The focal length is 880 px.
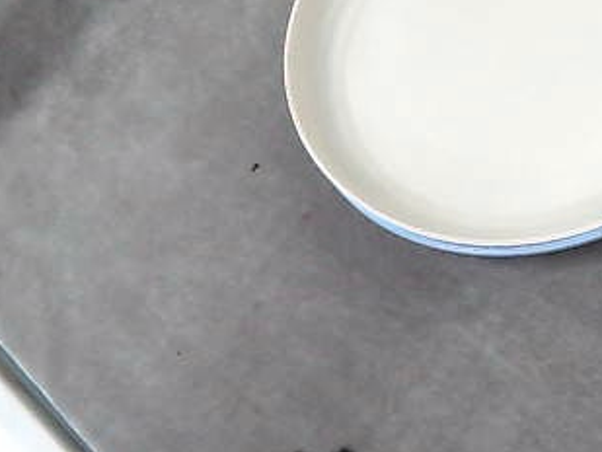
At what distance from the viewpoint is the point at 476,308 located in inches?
14.15

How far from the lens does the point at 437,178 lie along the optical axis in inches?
15.04

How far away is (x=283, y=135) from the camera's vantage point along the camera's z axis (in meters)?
0.44

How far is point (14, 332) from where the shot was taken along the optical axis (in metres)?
0.45

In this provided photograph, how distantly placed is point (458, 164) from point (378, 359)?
0.09 meters

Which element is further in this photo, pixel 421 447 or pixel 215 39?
pixel 215 39

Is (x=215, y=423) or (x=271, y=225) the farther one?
(x=271, y=225)

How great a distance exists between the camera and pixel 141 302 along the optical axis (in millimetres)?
427

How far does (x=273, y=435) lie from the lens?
37.1cm

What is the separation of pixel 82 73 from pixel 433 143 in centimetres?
22.5

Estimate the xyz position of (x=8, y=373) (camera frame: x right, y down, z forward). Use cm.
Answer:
(-14.8, 7.5, 44.5)

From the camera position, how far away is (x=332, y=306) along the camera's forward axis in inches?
15.20

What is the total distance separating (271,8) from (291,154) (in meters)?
0.09

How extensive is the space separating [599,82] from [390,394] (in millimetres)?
157

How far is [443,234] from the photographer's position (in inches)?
13.97

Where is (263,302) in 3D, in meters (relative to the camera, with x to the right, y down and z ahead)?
(-0.017, 0.035, 0.400)

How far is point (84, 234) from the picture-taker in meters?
0.46

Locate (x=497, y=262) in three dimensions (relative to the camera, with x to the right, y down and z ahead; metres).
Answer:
(0.082, 0.015, 0.364)

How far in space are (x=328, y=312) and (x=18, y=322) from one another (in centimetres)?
17.0

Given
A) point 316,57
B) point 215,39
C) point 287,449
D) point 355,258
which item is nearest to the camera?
point 287,449

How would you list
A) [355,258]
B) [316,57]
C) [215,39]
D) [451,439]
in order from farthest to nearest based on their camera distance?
[215,39] > [316,57] > [355,258] > [451,439]

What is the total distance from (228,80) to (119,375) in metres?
0.16

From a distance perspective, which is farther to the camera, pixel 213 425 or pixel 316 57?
pixel 316 57
